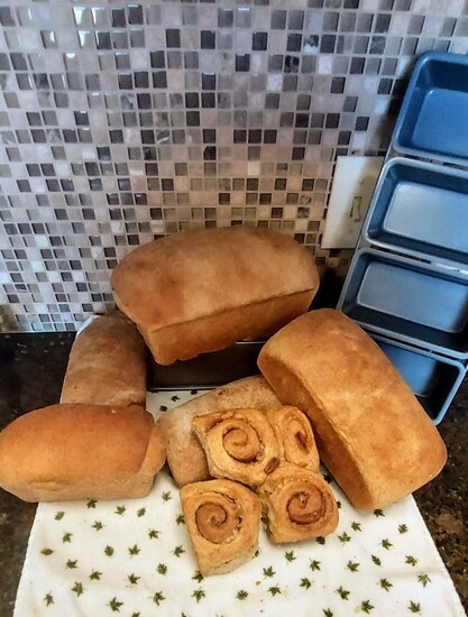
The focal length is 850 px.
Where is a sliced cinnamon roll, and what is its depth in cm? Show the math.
Position in the image: (221, 524)
Opposite edges: (213, 480), (229, 571)
Span in the image = sqrt((229 - 213)**2 + (571 - 480)**2) = 92 px
Physical span ~ 8.9 cm
Distance = focal length * physical span / span in the image = 850 * 8.9 / 92 = 82.2 cm
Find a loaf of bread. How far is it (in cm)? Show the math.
Position in the image: (212, 288)
Opposite edges: (116, 302), (315, 273)
Span in the image = sqrt((315 - 116)**2 + (302 - 273)**2) = 201 px
Physical span ~ 21.0 cm
Distance = focal length * physical span / span in the image = 850 * 21.0 / 201 = 88.8 cm
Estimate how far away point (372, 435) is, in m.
0.842
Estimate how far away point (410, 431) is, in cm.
84.7
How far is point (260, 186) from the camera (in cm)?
93.7
